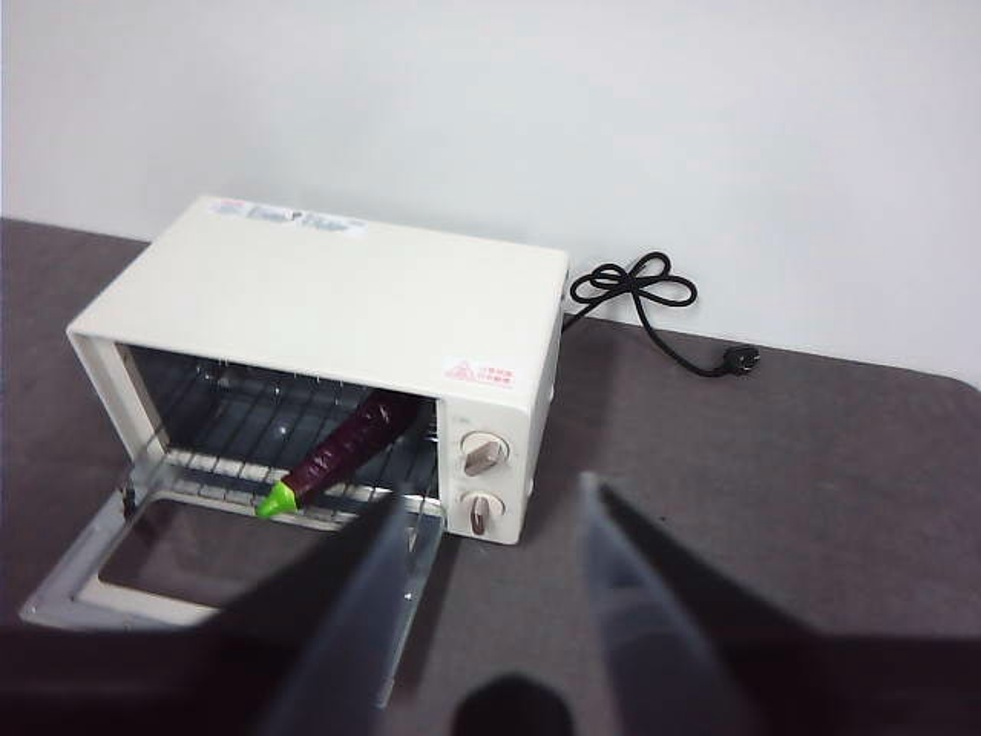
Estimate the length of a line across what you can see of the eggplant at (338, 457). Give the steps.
Real size ≈ 3.4 cm
Endpoints: (324, 441), (352, 471)
Size in the image = √((352 - 324)² + (471 - 441)²) = 41 px
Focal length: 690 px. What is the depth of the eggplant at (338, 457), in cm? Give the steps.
Distance from the camera = focal length · real size / size in the image = 690 · 3.4 / 41 = 57.2 cm
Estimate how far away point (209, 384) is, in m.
0.701
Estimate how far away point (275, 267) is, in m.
0.583
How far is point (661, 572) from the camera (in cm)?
9.4
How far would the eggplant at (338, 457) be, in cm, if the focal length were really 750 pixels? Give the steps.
Distance from the camera = focal length · real size / size in the image = 750 · 3.4 / 41 = 62.2 cm
